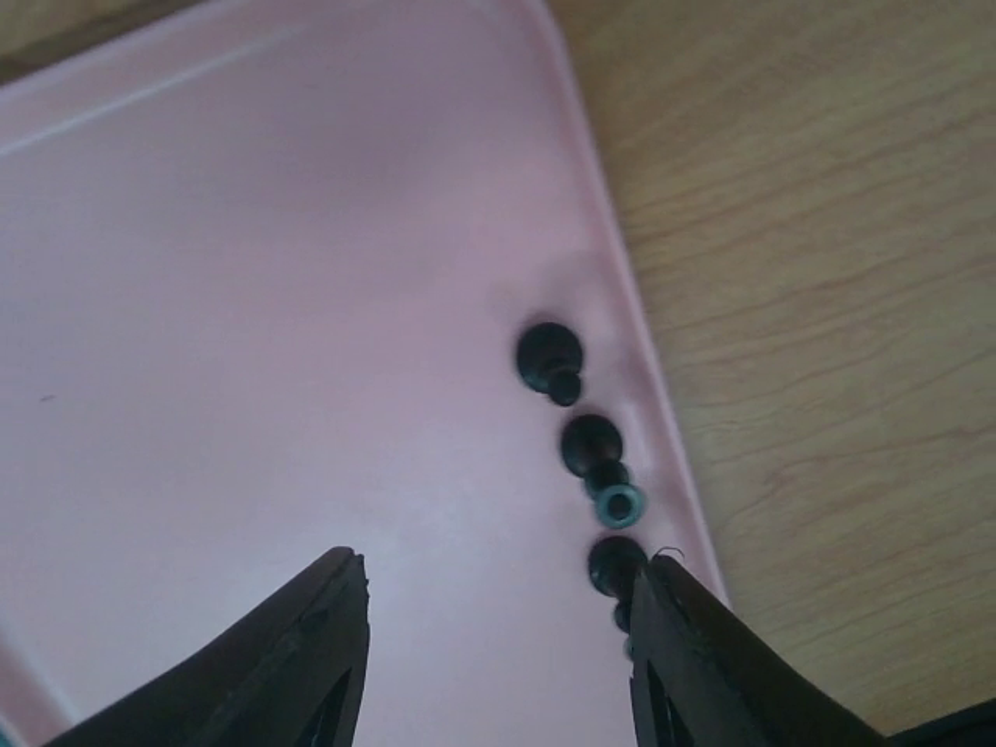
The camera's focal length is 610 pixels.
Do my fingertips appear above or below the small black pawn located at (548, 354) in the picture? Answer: Below.
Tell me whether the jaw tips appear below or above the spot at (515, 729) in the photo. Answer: Above.
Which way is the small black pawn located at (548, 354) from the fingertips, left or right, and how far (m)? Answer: 0.011 meters to the right.
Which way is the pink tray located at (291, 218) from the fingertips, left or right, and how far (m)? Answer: 0.056 meters to the left.
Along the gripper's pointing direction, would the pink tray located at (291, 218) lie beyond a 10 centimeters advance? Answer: No.
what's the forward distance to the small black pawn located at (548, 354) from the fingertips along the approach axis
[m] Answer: 0.079 meters.
